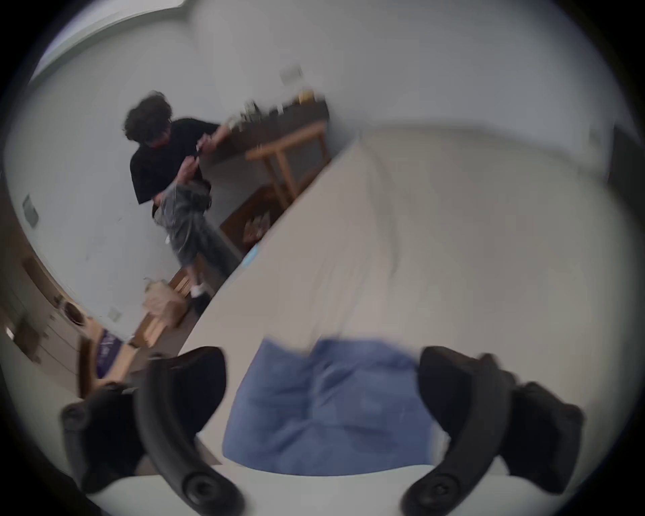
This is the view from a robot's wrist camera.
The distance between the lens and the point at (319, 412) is 18 cm.
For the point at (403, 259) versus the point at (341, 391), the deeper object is the point at (403, 259).
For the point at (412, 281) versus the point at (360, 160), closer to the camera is the point at (412, 281).
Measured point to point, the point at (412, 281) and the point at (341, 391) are 20 cm apart.
